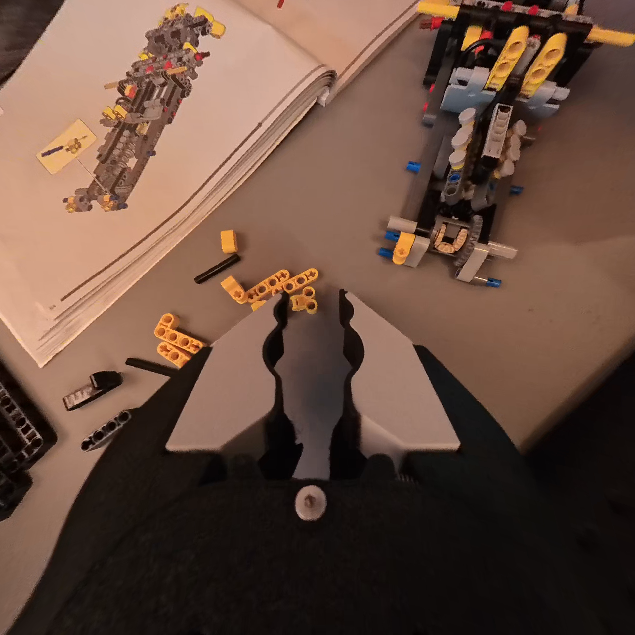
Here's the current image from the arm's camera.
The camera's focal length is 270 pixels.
Q1. Estimate depth: point (85, 166). In centimetres, please. A rough figure will do.
A1. 19

Q2. Is point (298, 181) set back farther from the camera than point (488, 327)? Yes or no?
A2. yes

Q3. Nearer to camera: point (486, 540), or point (165, 144)?
A3. point (486, 540)

Q4. I'd like to know the distance between point (294, 218) and point (488, 327). In centimetres, please. A rough figure will do.
A4. 14

